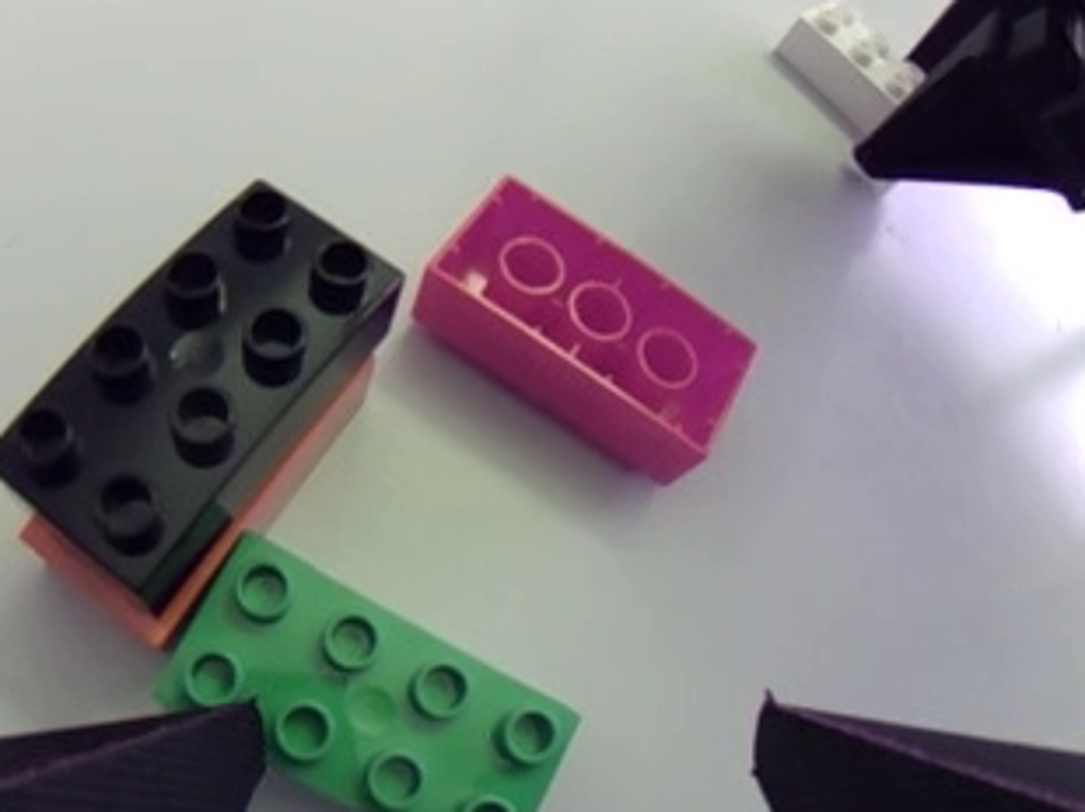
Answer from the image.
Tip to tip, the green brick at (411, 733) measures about 6 cm.
